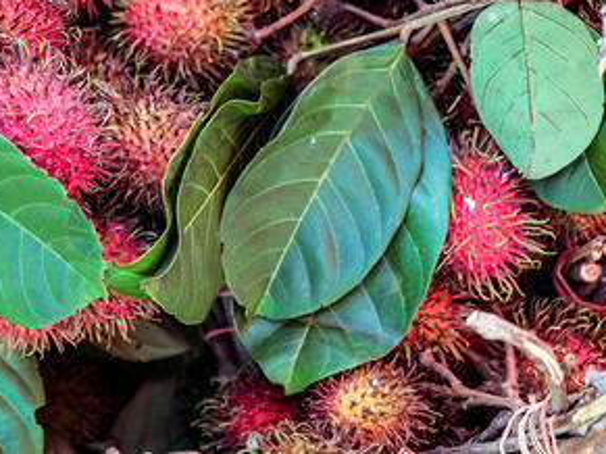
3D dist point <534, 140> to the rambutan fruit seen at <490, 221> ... 0.040 metres
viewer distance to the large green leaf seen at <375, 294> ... 0.458 metres
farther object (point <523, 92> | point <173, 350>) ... point <173, 350>
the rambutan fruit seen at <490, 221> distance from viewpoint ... 0.466 metres
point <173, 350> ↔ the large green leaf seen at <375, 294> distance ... 0.104 metres
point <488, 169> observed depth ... 0.472 metres
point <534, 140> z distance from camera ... 0.438 metres
